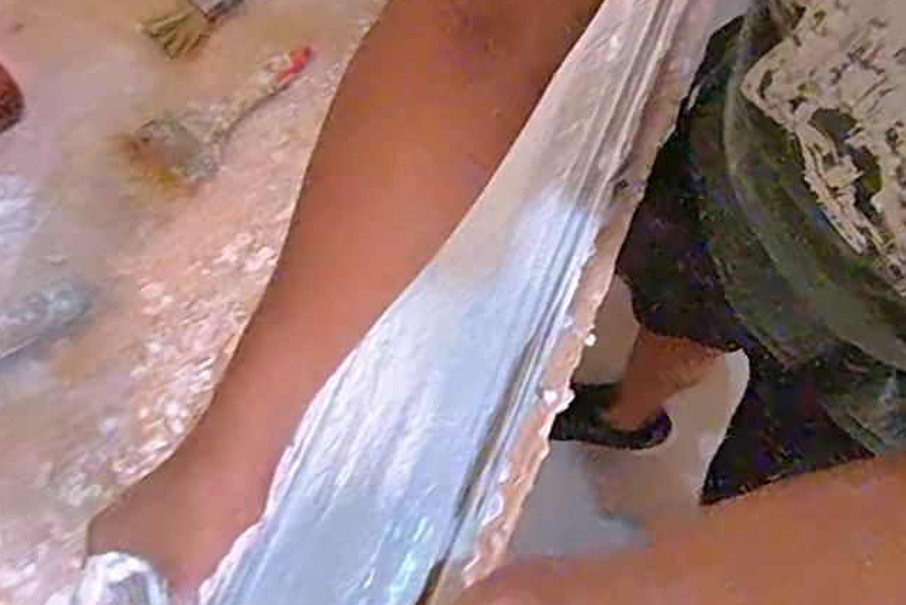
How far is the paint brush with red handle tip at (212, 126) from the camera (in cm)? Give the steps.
Edge pixels: (119, 152), (313, 53)
True size ≈ 18.0 cm
Size in pixels = √((313 − 119)² + (152 − 53)²) = 218 px
Focal length ≈ 800 px
Depth = focal length × true size / size in pixels = 800 × 18.0 / 218 = 66.1 cm
